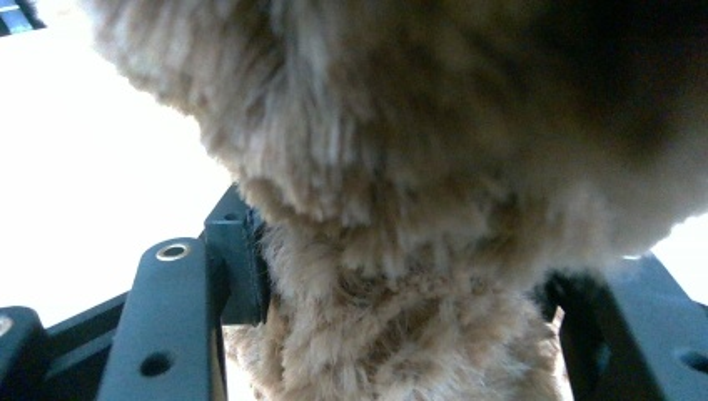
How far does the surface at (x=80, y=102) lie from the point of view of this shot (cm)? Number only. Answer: 29.8
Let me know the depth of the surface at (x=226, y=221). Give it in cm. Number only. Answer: 7.9
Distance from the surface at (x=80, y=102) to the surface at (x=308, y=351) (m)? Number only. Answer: 0.332
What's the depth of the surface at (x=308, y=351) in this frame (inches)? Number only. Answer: 2.9
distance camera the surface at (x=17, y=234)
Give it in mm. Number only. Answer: 210
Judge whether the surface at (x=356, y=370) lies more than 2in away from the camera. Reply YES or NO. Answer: YES
